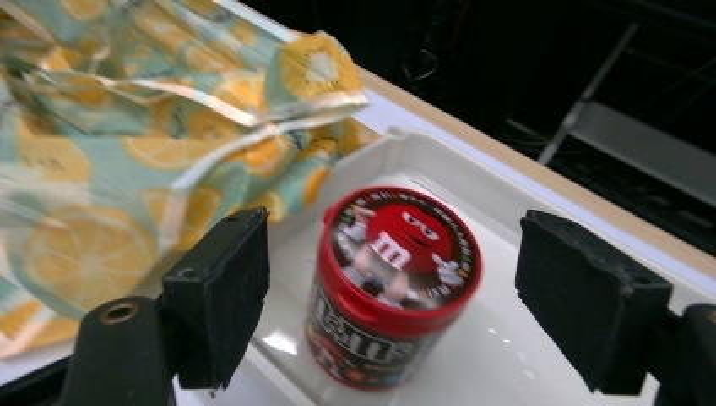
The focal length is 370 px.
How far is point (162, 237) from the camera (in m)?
0.154
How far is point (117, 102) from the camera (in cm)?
24.7
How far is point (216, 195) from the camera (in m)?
0.160
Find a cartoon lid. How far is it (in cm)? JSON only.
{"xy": [404, 246], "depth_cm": 14.0}
